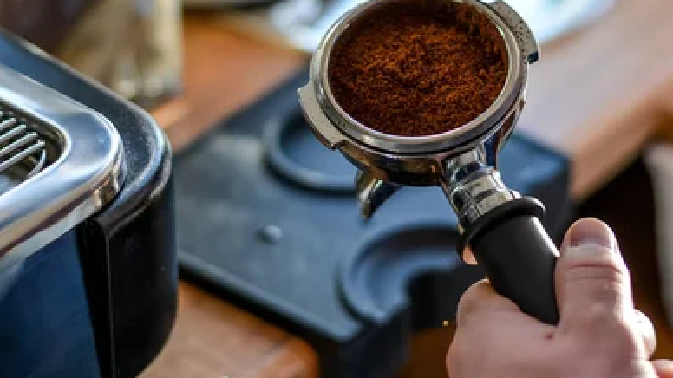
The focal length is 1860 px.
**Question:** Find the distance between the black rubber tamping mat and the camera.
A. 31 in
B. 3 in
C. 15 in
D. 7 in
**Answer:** A

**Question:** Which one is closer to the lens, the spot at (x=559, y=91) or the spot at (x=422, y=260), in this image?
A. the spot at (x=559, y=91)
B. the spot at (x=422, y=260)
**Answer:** B

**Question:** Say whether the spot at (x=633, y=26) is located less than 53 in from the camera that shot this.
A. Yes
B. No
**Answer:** A

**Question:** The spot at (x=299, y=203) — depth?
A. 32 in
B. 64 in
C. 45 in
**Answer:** A

